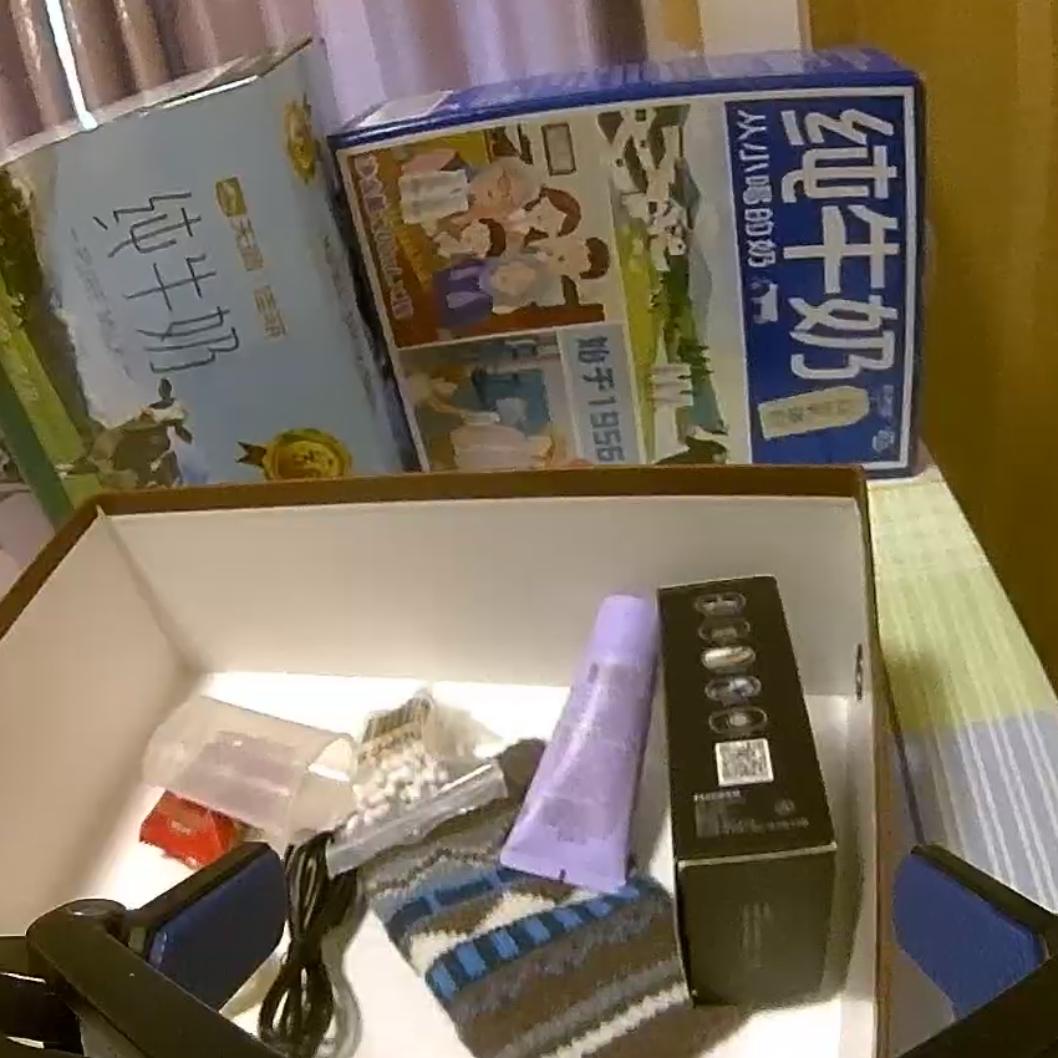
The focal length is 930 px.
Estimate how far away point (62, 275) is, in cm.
36.5
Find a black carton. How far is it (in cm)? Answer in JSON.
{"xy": [748, 798], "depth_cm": 25.1}
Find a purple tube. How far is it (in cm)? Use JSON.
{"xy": [575, 820], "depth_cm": 32.7}
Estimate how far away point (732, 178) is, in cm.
39.0
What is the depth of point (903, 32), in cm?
41.8
